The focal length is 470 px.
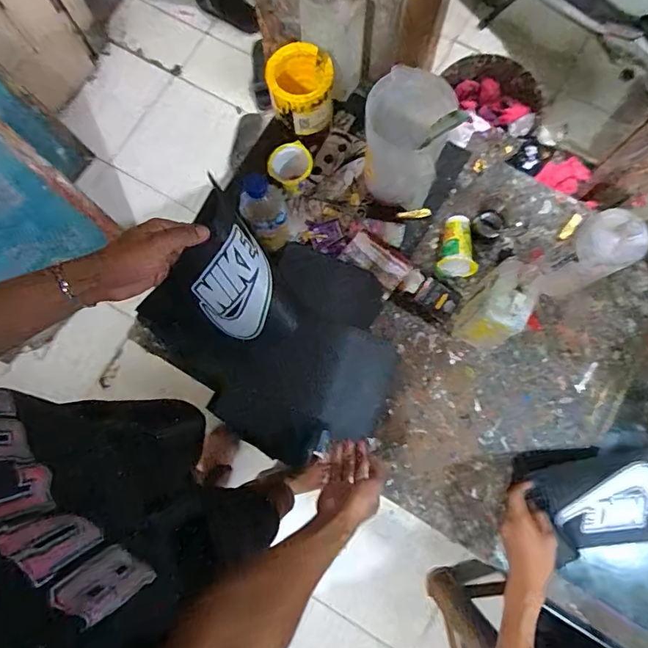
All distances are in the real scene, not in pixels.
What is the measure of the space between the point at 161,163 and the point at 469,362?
1207mm

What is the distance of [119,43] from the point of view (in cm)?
154.7

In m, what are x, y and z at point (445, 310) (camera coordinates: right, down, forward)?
(0.213, -0.024, 0.832)

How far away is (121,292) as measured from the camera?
48.5 centimetres

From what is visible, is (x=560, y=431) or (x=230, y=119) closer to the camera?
(x=560, y=431)

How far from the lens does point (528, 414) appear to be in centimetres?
81.2

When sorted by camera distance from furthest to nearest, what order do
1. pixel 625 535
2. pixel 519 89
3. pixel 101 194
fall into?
pixel 101 194 → pixel 519 89 → pixel 625 535

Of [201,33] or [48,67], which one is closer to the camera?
[48,67]

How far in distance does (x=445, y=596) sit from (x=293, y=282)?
969 mm

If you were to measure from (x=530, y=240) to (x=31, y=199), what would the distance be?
118.8cm

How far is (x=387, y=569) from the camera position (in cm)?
135.4

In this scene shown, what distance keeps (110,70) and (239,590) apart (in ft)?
5.351

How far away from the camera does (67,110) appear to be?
146.0cm

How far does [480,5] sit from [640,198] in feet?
3.708

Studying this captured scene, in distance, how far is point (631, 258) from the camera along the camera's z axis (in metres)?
0.658

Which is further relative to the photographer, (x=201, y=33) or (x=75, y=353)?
(x=201, y=33)

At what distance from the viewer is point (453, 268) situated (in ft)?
2.803

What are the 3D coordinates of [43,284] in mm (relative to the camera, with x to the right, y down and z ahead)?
(-265, -37, 448)

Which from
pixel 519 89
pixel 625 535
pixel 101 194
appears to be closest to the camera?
pixel 625 535

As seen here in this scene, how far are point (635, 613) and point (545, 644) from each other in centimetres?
21.5

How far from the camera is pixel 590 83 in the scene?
1509 millimetres

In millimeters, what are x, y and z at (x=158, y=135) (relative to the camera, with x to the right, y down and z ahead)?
(-532, -608, 1527)

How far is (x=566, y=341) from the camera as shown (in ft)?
2.734
